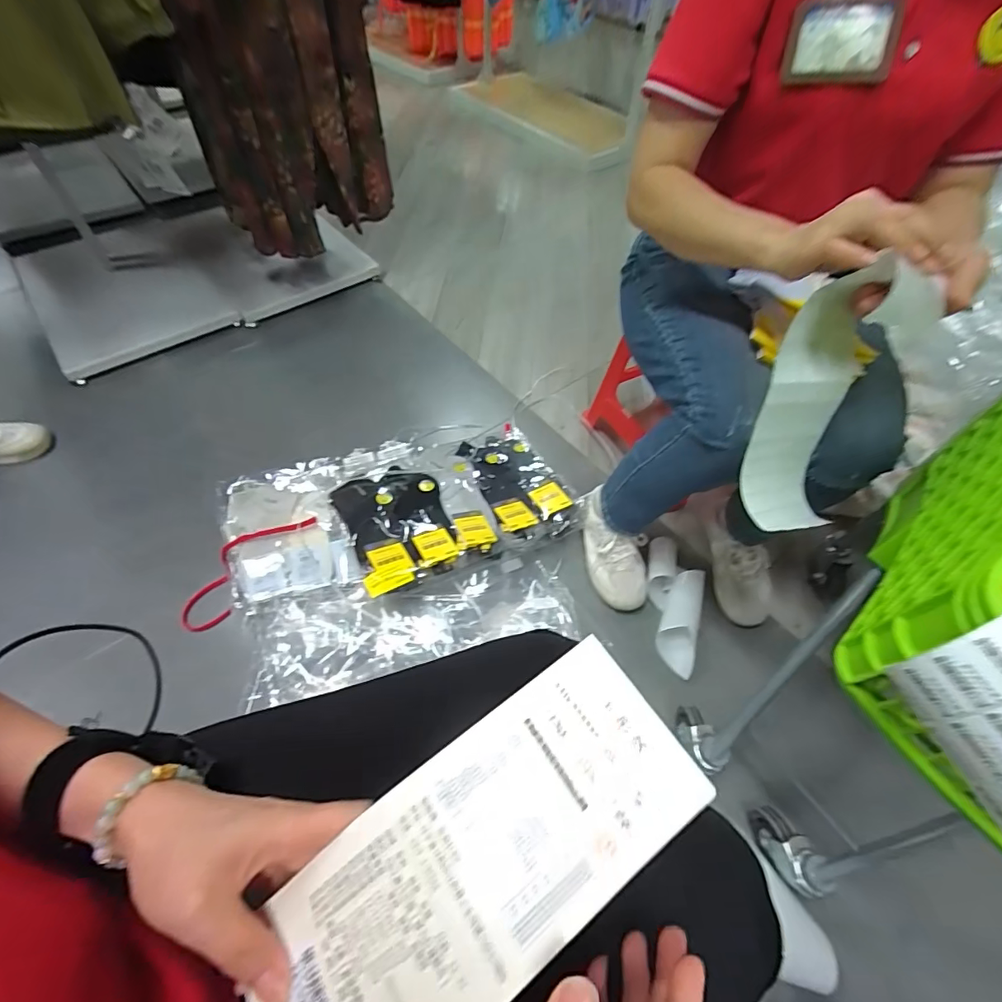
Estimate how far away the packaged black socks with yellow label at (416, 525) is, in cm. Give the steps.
Endpoints: (403, 470), (438, 567)
Actual size ~ 18.3 cm
Size in the image = sqrt((438 - 403)**2 + (567 - 470)**2) = 103 px
Focal length ~ 490 px
Depth = focal length * actual size / size in the image = 490 * 18.3 / 103 = 87.1 cm
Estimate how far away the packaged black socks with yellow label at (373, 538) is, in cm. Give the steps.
Endpoints: (354, 479), (398, 589)
Actual size ~ 19.9 cm
Size in the image = sqrt((398 - 354)**2 + (589 - 479)**2) = 118 px
Depth = focal length * actual size / size in the image = 490 * 19.9 / 118 = 82.6 cm
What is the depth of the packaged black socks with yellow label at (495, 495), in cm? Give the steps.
Endpoints: (468, 442), (525, 538)
Actual size ~ 21.9 cm
Size in the image = sqrt((525 - 468)**2 + (538 - 442)**2) = 112 px
Depth = focal length * actual size / size in the image = 490 * 21.9 / 112 = 95.8 cm
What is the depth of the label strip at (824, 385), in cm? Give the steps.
Endpoints: (903, 258), (754, 524)
Actual size ~ 31.7 cm
Size in the image = sqrt((903 - 754)**2 + (524 - 258)**2) = 305 px
Depth = focal length * actual size / size in the image = 490 * 31.7 / 305 = 50.9 cm
